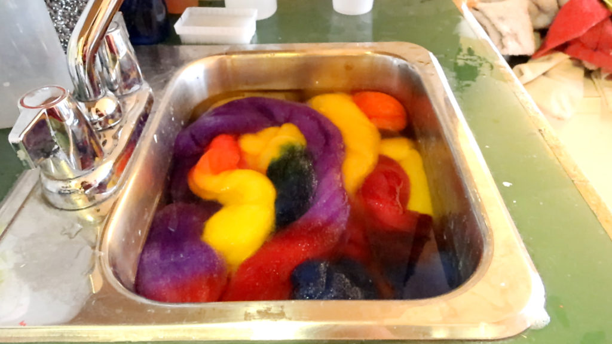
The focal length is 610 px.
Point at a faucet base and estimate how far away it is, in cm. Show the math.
Position in the image: (111, 161)
Opposite edges: (62, 209), (152, 92)
Size in pixels = √((152 - 62)² + (209 - 92)²) = 148 px
True size ≈ 14.2 cm
Depth = focal length × true size / size in pixels = 610 × 14.2 / 148 = 58.5 cm
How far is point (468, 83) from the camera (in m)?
0.721
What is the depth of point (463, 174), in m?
0.588
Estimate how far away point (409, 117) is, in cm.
77.0
